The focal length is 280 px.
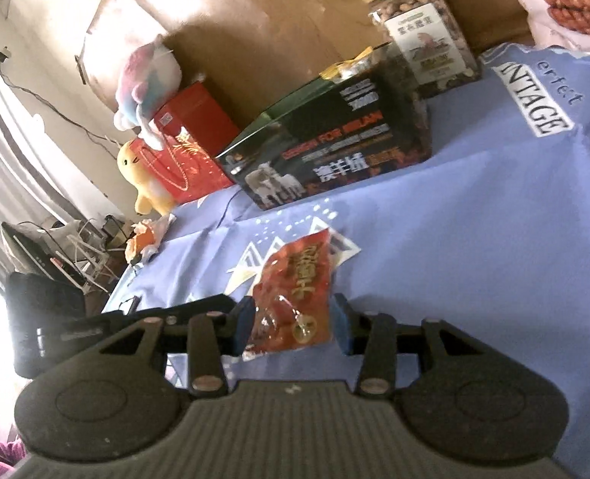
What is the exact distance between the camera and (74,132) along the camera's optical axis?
63.7cm

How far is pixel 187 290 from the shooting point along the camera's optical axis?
0.311 m

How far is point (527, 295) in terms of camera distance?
0.091 meters

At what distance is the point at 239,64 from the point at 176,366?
1.561ft

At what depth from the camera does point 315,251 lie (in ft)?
0.658

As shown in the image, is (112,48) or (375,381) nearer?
(375,381)

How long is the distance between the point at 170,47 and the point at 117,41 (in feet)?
0.558

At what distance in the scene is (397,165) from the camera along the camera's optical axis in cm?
21.4

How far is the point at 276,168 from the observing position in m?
0.267

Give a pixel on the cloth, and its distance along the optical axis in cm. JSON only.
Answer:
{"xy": [469, 226], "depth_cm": 13.6}

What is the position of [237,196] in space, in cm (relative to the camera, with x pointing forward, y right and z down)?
(40.3, -8.3, -6.2)

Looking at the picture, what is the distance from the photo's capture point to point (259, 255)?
0.265 meters

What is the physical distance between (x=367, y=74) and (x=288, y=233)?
151 millimetres

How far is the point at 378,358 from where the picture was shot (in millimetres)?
69

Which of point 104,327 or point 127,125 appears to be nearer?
point 104,327

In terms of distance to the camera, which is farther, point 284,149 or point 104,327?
point 284,149

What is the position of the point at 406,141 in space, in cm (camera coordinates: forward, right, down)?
(19.5, 8.5, -7.4)

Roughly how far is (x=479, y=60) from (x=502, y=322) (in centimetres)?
32.5
